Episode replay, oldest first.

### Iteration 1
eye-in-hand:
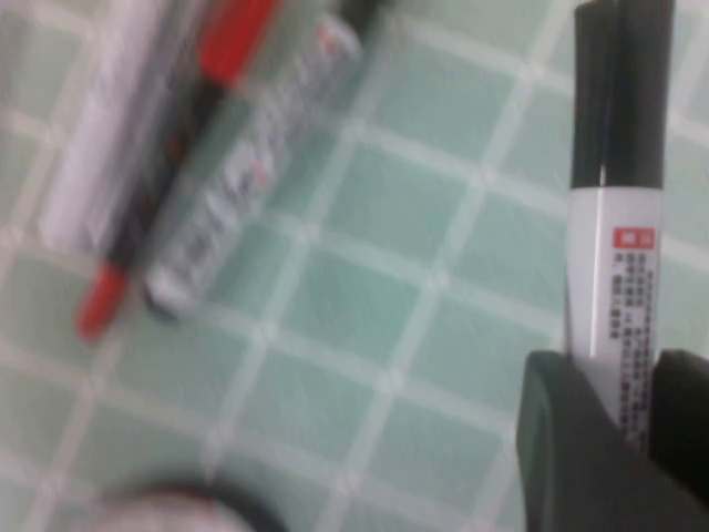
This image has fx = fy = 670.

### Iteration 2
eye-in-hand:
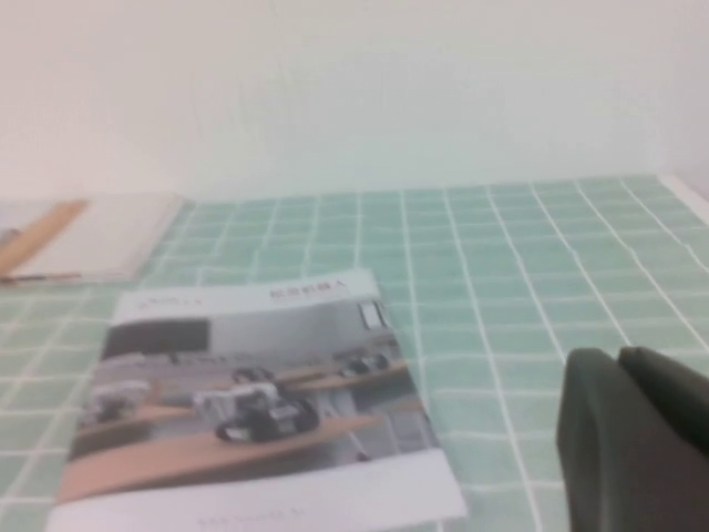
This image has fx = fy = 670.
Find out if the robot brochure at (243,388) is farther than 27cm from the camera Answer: Yes.
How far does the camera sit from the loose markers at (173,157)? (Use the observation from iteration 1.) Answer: Roughly 23.4cm.
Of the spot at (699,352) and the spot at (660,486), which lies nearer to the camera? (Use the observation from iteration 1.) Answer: The spot at (660,486) is closer.
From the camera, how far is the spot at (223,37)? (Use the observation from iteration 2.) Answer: Depth: 71.2cm.
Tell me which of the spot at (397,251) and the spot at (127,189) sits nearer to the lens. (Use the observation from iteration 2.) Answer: The spot at (397,251) is nearer the lens.
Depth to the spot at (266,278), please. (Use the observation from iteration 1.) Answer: Looks like 24.2cm.
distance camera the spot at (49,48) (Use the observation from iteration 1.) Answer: Depth: 24.5cm.
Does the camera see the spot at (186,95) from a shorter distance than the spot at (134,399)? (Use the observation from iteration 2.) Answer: No.
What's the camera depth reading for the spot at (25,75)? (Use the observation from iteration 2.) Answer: Looks like 75.8cm.
